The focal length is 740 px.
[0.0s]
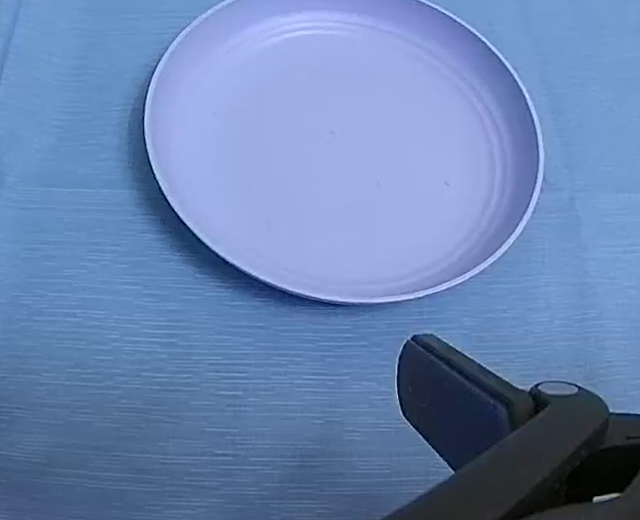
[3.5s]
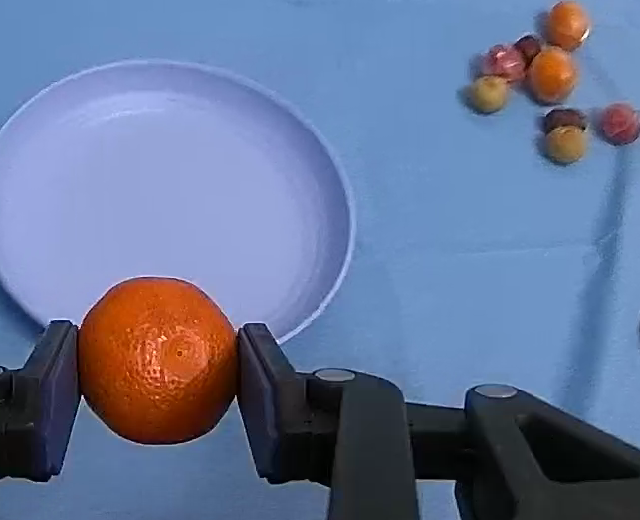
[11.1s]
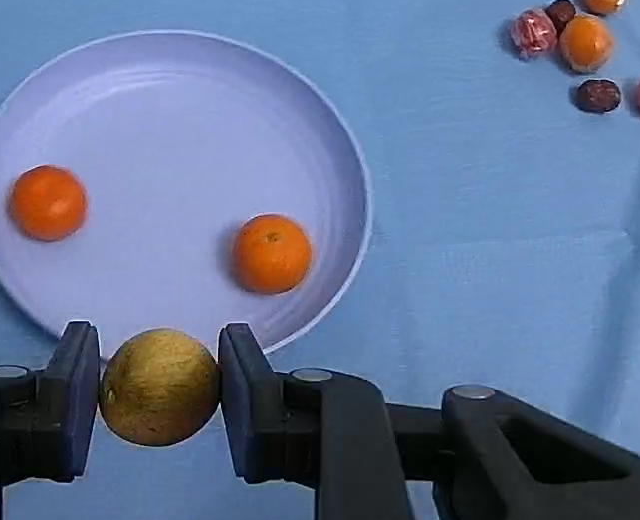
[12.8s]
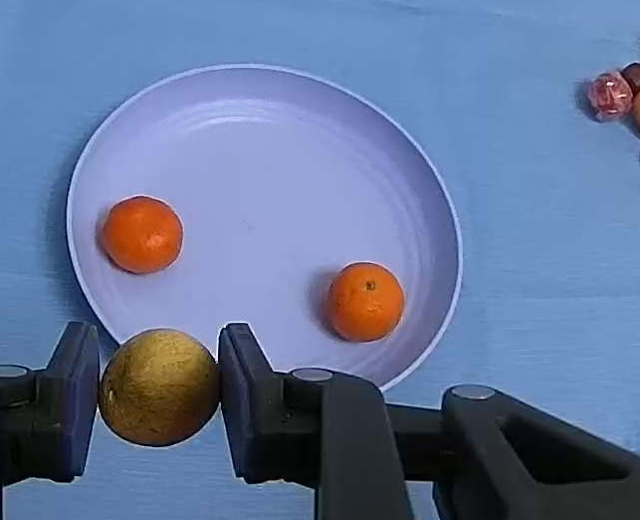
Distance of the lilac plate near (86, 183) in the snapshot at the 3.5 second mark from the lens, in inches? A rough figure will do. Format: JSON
{"estimate_in": 15}
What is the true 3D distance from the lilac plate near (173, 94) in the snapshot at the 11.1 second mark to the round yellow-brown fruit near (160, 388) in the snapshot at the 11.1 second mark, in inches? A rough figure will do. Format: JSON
{"estimate_in": 12}
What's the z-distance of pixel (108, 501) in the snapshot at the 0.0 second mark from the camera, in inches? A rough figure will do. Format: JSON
{"estimate_in": 11}
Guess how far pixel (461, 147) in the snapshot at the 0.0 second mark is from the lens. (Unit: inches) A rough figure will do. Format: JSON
{"estimate_in": 15}
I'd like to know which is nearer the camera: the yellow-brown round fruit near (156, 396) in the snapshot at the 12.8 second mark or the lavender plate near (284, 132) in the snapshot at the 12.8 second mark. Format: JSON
{"estimate": "yellow-brown round fruit"}
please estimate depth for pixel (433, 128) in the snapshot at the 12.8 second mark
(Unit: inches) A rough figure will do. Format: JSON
{"estimate_in": 18}
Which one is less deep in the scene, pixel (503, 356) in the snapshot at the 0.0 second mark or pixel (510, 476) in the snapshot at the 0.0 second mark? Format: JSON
{"estimate": "pixel (510, 476) in the snapshot at the 0.0 second mark"}
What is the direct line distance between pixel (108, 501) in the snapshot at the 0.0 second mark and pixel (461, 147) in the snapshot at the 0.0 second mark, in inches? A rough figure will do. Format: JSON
{"estimate_in": 9}
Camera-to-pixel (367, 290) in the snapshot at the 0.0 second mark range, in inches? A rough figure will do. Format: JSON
{"estimate_in": 13}
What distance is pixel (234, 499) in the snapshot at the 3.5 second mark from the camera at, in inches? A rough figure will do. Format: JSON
{"estimate_in": 13}
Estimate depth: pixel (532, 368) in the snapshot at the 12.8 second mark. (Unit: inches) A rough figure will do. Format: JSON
{"estimate_in": 15}
